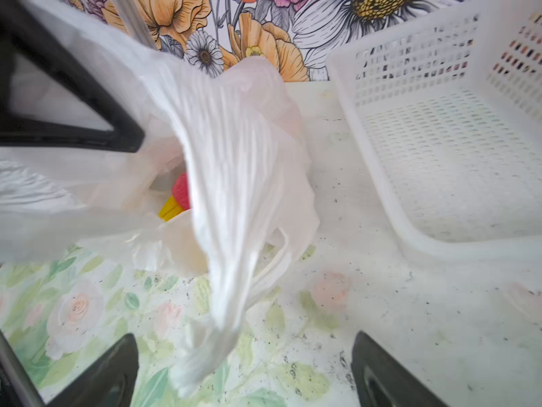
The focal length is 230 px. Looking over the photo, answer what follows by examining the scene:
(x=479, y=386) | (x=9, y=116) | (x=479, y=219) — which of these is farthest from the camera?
(x=479, y=219)

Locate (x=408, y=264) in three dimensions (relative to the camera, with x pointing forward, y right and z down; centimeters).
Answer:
(28.1, 15.6, 6.6)

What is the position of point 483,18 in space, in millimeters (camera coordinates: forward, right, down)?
(372, 292, -241)

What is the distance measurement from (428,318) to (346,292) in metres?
0.077

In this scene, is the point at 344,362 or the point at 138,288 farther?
the point at 138,288

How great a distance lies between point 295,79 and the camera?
1.981 ft

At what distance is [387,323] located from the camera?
25.0 centimetres

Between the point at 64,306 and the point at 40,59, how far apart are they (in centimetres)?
41.7

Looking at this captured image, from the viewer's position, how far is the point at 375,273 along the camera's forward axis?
281 millimetres

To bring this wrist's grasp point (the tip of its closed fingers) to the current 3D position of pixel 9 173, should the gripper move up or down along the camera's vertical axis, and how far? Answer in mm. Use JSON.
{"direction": "up", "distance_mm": 70}

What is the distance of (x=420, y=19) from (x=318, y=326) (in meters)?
0.427

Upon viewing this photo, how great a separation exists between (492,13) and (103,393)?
1.813 ft

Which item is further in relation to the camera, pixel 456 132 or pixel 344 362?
pixel 456 132

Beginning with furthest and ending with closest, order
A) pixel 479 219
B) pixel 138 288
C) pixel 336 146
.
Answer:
pixel 336 146 → pixel 138 288 → pixel 479 219

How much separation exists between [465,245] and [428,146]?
22.9 centimetres

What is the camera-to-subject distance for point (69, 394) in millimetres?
55

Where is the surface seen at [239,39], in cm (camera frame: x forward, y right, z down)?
(58.5, -8.5, -38.2)

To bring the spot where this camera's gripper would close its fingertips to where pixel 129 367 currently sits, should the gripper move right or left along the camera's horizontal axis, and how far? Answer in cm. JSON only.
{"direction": "left", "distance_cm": 4.0}

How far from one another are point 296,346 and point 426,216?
0.215m

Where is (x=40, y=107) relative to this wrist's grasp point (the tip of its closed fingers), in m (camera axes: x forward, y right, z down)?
(0.012, -0.102, -0.100)

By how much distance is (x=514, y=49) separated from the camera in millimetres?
366

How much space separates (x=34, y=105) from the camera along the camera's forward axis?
101 millimetres

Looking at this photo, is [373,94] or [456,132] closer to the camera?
[456,132]

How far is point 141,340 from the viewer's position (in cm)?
28.3

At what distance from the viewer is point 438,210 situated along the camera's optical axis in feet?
1.003

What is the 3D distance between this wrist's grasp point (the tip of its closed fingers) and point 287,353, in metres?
0.189

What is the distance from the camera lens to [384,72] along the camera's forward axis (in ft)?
1.335
